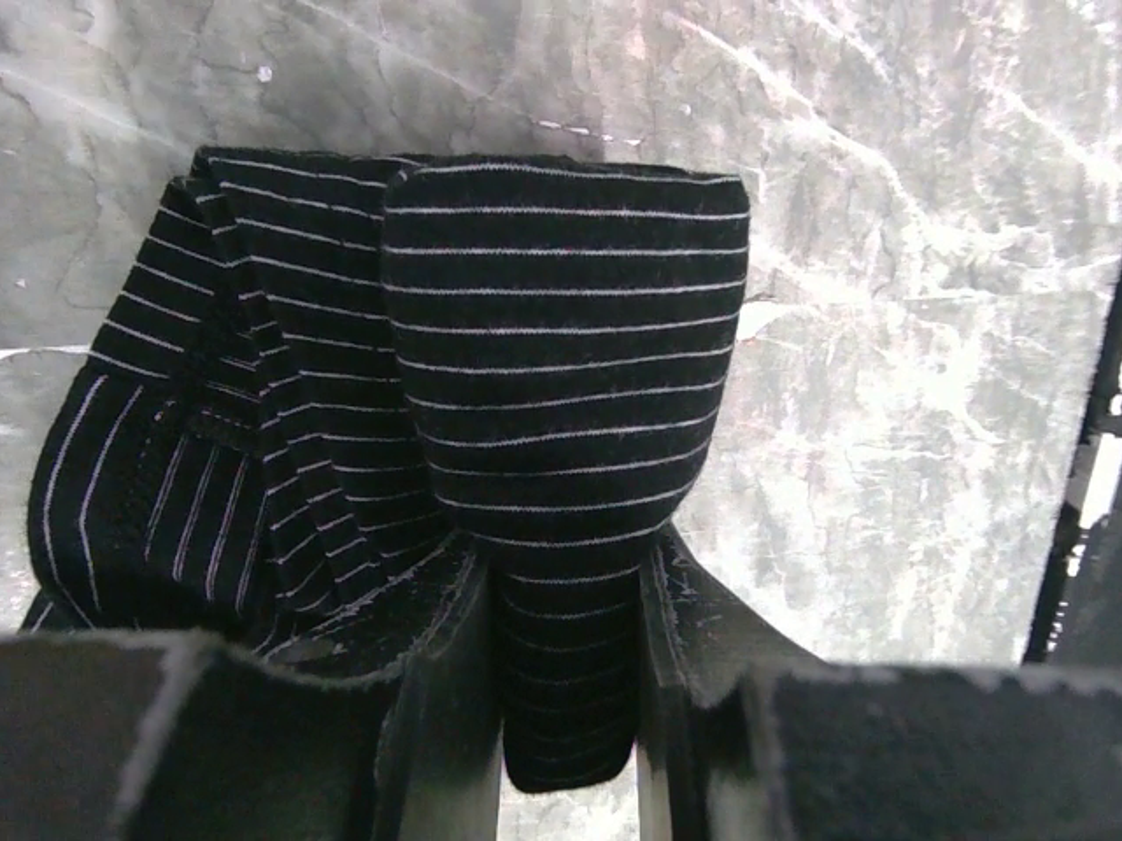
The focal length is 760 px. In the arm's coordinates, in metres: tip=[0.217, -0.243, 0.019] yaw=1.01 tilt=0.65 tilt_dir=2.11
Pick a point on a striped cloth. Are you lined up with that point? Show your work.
Striped cloth: pixel (404, 372)
Going straight down, the gripper lands at: (561, 486)
Gap right in the picture ≈ -0.033 m
Gap up in the picture ≈ 0.038 m
Picture right, in the arm's axes = (cos(yaw), sin(yaw)) = (cos(1.01), sin(1.01)) = (0.532, 0.847)
Picture up, in the arm's axes = (-sin(yaw), cos(yaw)) = (-0.847, 0.532)
Move = gap right · picture right + gap up · picture up = -0.033 · (0.532, 0.847) + 0.038 · (-0.847, 0.532) = (-0.050, -0.008) m
Goal = tip + move = (0.217, -0.243) + (-0.050, -0.008) = (0.167, -0.251) m
Length of the move = √((-0.050)² + (-0.008)²) = 0.051 m
Lined up (within 0.02 m)? 0.051 ≥ 0.02, so no
